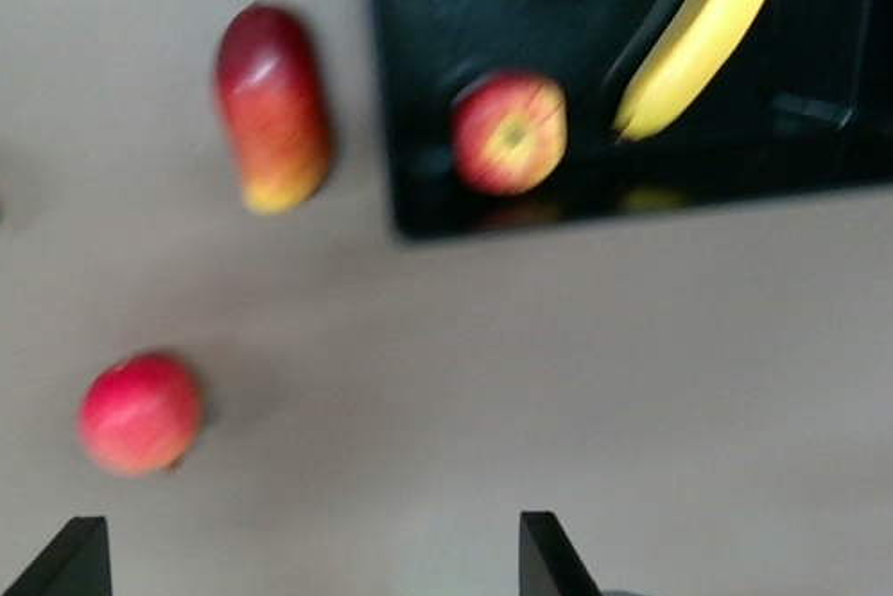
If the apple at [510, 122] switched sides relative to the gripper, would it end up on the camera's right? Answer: no
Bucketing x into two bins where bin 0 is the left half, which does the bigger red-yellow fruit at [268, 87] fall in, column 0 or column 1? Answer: column 0
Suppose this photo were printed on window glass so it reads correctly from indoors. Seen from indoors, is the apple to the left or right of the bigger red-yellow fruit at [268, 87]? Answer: right
